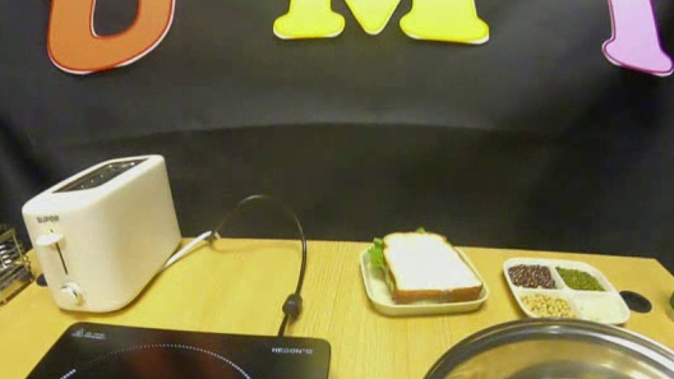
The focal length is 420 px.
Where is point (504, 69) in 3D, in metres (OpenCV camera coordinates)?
(0.270, -0.244, 0.623)

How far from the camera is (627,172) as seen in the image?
2.057 ft

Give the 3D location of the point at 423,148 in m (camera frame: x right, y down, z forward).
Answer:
(0.139, -0.080, 0.663)

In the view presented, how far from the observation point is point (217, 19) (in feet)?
2.06

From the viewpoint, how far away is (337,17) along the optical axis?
0.62m

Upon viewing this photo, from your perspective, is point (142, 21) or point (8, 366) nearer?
point (8, 366)

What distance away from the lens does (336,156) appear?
0.67m

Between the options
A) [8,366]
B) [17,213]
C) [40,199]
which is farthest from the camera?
[17,213]

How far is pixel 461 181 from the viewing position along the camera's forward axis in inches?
26.53

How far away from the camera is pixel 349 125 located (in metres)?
0.66

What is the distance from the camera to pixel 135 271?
18.63 inches

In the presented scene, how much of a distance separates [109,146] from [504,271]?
2.283 feet

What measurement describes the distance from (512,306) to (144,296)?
46.5 cm

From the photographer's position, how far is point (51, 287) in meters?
0.41

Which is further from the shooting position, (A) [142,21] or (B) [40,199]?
(A) [142,21]

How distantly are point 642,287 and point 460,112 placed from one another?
1.373 ft

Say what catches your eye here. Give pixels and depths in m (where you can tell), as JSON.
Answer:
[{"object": "toaster", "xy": [106, 230], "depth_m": 0.418}, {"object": "black cord", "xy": [294, 309]}, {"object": "sandwich tray", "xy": [425, 274], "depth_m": 0.452}]

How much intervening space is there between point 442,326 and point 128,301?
38.4 cm
